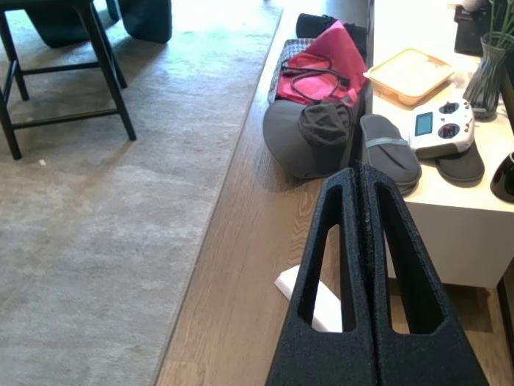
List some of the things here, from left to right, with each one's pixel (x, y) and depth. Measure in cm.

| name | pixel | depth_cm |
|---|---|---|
| black cap | [310, 141] | 156.8 |
| red fabric bag | [332, 67] | 187.8 |
| black slipper | [386, 151] | 111.3 |
| yellow tray | [411, 75] | 136.9 |
| white remote controller | [446, 129] | 115.2 |
| black slipper | [466, 169] | 111.6 |

